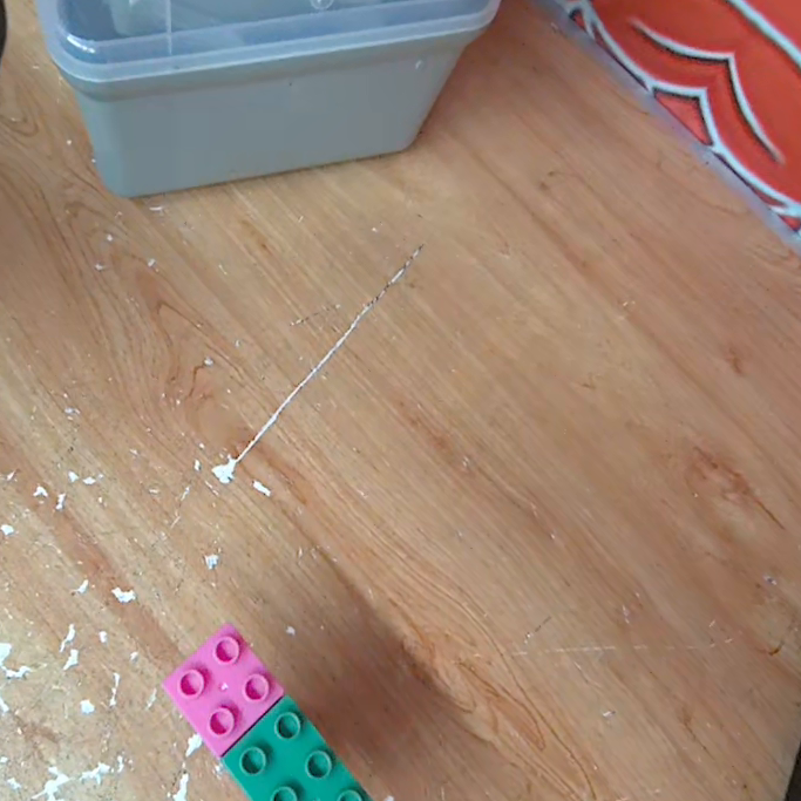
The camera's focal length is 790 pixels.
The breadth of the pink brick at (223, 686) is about 3.1 centimetres.
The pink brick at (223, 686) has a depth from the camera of 28.0 centimetres.
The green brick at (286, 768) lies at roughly 27.4 centimetres from the camera.
